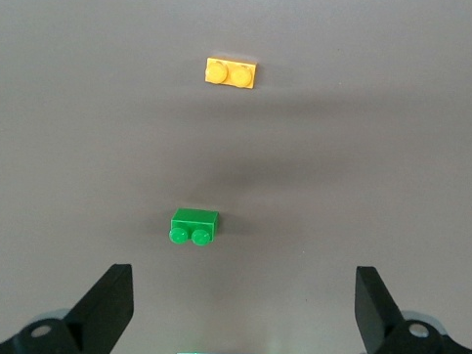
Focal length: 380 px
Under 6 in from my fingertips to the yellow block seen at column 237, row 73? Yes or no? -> No.
